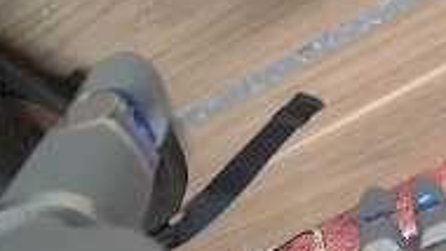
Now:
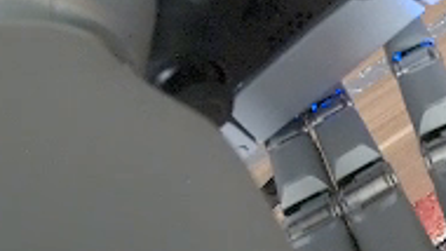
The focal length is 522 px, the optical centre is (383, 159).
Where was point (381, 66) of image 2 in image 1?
[400, 3]
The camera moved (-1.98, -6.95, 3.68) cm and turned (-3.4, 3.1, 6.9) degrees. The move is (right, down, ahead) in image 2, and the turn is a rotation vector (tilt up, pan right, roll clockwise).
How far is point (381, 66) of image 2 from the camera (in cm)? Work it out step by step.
In image 1: (400, 3)
Lens distortion: small, but non-square pixels can throw off triangulation
Depth ≈ 32.2 cm
